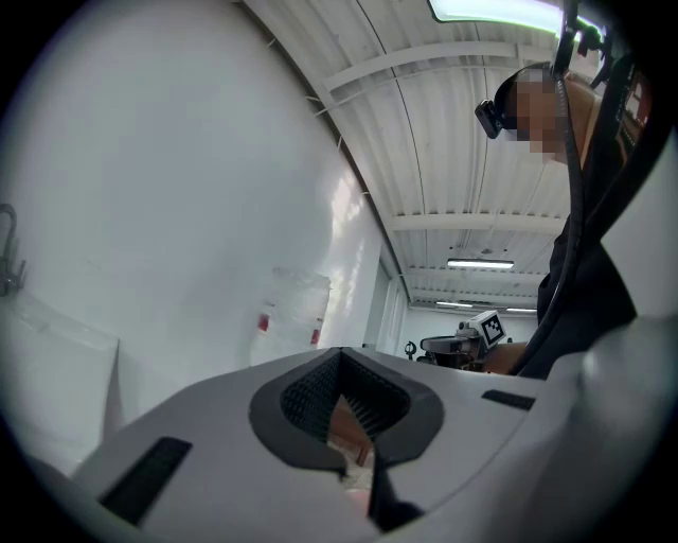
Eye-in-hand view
Prompt: Can you tell how much farther the camera is from the spot at pixel (x=443, y=266) than from the spot at pixel (x=226, y=187)?
Response: About 2.77 m

